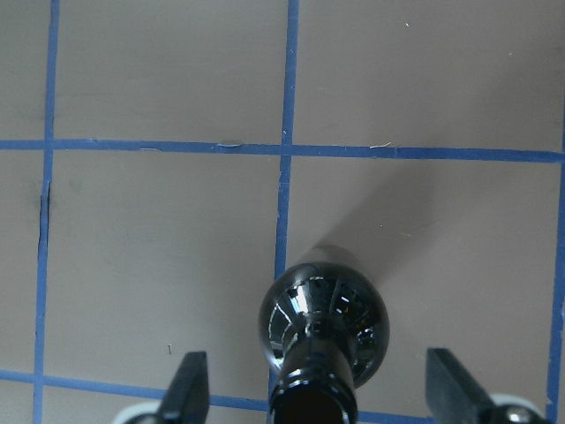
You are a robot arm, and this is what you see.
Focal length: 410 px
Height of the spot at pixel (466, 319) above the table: 0 cm
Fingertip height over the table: 21 cm
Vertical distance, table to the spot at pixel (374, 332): 16 cm
